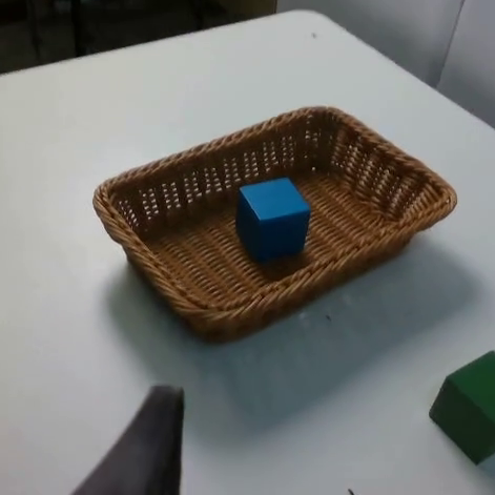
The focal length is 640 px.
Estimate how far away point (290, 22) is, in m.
0.988
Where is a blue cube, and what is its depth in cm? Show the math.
Location: (272, 218)
Edges: (265, 182), (281, 257)
Size in pixels = √((281 - 265)² + (257 - 182)²) = 77 px
Actual size ≈ 7.1 cm
Depth = focal length · actual size / size in pixels = 640 · 7.1 / 77 = 59.0 cm
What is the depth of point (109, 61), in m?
0.872
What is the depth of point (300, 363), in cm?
53.3
